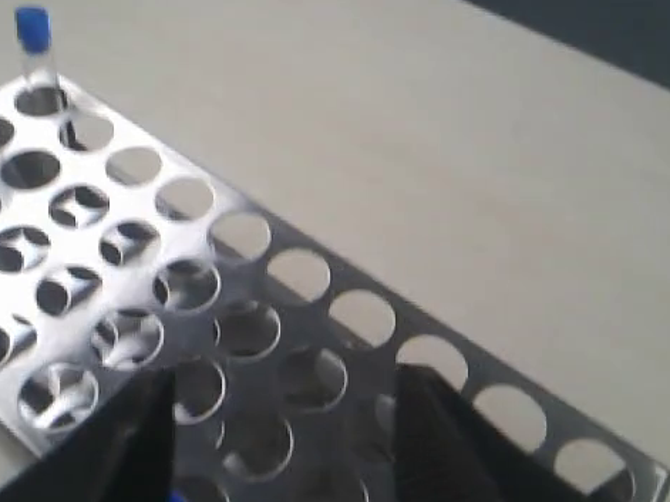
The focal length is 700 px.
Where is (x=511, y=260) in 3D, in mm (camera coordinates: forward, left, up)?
(356, -87, -5)

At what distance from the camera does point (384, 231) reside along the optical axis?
14.18 inches

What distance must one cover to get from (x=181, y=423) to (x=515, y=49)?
363 mm

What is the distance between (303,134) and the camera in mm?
398

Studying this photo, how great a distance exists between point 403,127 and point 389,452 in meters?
0.246

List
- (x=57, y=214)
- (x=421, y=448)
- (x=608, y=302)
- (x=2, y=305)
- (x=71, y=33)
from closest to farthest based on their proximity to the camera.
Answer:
(x=421, y=448), (x=2, y=305), (x=57, y=214), (x=608, y=302), (x=71, y=33)

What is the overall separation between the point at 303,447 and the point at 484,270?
180 millimetres

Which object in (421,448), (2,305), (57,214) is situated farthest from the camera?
(57,214)

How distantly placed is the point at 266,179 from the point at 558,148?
0.170m

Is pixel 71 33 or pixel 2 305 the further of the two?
pixel 71 33

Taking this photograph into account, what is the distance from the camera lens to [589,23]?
755mm

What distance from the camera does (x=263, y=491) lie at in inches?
7.43

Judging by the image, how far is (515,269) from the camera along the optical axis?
35.3cm

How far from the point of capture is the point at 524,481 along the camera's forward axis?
0.278ft

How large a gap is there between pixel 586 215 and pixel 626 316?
0.062 meters

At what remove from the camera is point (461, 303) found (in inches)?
13.29

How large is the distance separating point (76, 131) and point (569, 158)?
0.889ft

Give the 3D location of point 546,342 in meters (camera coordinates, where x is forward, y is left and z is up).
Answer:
(0.329, -0.096, -0.041)

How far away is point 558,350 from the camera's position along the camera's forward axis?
327mm

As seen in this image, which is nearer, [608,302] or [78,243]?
[78,243]

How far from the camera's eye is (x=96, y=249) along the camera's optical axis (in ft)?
0.762

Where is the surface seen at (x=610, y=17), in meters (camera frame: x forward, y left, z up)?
(0.736, -0.281, 0.239)
